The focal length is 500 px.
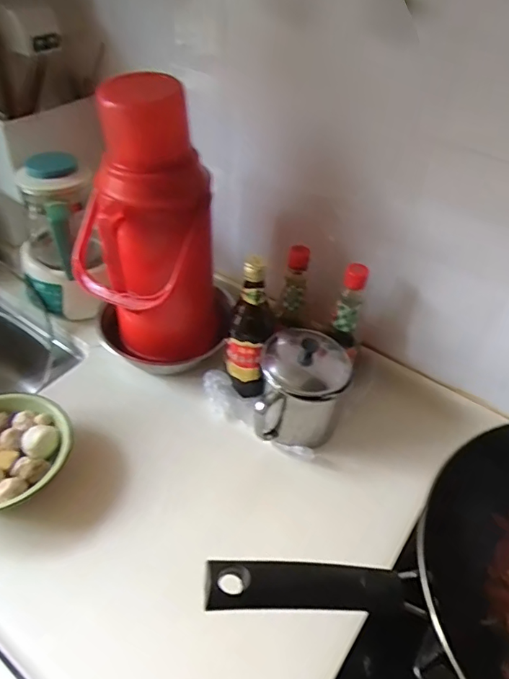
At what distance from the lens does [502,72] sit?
1.770ft

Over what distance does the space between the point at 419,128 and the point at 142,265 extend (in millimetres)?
396

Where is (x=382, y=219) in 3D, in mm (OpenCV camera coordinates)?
(186, -175, 723)

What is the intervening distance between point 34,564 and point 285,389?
38.9 centimetres

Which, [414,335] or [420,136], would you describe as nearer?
[420,136]

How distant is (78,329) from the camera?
0.884 metres

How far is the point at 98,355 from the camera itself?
2.738ft

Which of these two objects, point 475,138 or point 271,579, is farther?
point 475,138

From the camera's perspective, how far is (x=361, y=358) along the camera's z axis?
784 millimetres

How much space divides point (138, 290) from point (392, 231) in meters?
0.371

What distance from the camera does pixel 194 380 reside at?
0.790 meters

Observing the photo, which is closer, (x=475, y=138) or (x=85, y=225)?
(x=475, y=138)

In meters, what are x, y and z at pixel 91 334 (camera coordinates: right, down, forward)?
(-0.292, -0.010, 0.888)

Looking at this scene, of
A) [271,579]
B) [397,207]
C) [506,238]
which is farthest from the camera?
[397,207]

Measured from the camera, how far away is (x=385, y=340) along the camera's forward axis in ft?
2.564

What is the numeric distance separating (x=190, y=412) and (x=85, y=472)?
0.165 metres

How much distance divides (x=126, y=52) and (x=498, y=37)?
21.87 inches

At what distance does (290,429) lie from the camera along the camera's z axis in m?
0.711

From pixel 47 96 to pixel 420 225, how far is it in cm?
60.0

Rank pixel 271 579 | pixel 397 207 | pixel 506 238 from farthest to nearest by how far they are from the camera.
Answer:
pixel 397 207, pixel 506 238, pixel 271 579

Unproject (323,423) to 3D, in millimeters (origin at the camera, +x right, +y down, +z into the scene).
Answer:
(99, 121, 714)

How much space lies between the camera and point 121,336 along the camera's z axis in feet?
2.655

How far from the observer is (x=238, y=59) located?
847 mm
